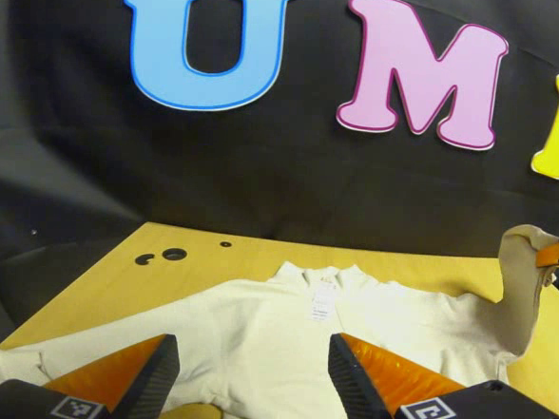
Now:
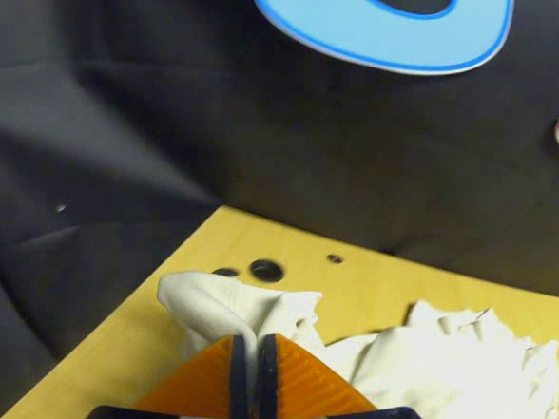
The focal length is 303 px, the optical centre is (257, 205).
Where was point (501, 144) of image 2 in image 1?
[307, 138]
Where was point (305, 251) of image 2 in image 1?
[204, 242]
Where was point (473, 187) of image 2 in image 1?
[299, 172]
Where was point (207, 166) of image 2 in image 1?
[131, 193]
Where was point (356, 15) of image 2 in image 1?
[190, 82]
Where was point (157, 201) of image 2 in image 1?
[99, 221]
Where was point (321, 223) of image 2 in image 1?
[217, 223]
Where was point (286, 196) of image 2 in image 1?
[181, 203]
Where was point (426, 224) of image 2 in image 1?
[279, 206]
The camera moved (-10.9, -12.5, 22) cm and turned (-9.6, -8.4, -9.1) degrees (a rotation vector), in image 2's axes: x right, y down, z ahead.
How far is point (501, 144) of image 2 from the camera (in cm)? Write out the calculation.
In image 1: (307, 138)
Lens distortion: too large to triangulate
Depth ≈ 29.0 cm
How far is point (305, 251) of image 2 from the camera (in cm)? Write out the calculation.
In image 1: (204, 242)
Lens distortion: too large to triangulate
Depth ≈ 49.7 cm
